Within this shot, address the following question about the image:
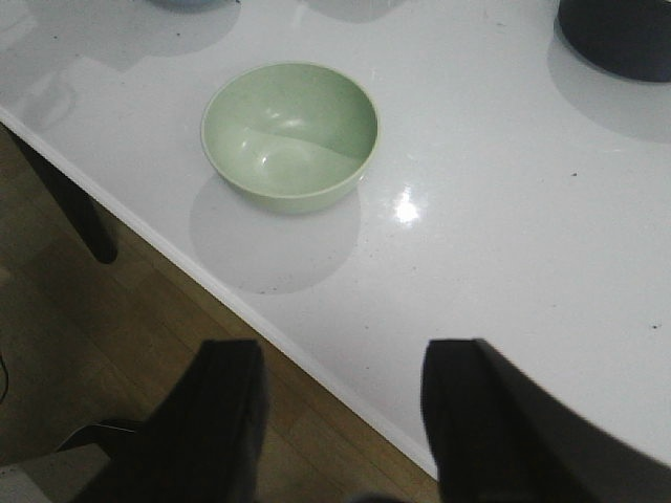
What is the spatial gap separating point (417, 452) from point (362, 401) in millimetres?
47

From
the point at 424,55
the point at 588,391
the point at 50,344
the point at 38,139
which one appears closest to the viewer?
the point at 588,391

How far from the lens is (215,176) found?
437 millimetres

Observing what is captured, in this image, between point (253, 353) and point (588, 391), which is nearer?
point (253, 353)

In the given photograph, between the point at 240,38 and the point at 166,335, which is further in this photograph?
the point at 166,335

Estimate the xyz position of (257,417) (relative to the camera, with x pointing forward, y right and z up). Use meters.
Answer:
(0.100, -0.014, -0.034)

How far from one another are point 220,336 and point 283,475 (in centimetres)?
32.4

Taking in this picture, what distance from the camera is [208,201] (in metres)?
0.42

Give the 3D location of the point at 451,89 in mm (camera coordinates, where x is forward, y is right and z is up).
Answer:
(491, 113, 142)

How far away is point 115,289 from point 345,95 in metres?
0.99

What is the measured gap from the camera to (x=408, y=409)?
34.8 centimetres

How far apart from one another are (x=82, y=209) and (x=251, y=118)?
0.77 metres

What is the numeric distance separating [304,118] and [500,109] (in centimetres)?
18.5

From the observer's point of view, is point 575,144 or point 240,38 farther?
point 240,38

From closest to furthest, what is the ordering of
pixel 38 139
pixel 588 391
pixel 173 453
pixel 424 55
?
pixel 173 453 < pixel 588 391 < pixel 38 139 < pixel 424 55

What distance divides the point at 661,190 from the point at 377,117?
254 mm

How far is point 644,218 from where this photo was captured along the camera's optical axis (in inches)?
16.72

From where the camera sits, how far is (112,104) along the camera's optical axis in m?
0.47

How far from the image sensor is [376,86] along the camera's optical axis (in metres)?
0.49

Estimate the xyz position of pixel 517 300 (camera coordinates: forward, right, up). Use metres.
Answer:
(0.387, 0.138, -0.046)

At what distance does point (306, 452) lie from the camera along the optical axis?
1.06m

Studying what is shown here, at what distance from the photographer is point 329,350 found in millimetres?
367

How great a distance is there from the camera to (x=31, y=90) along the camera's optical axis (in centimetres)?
48.1
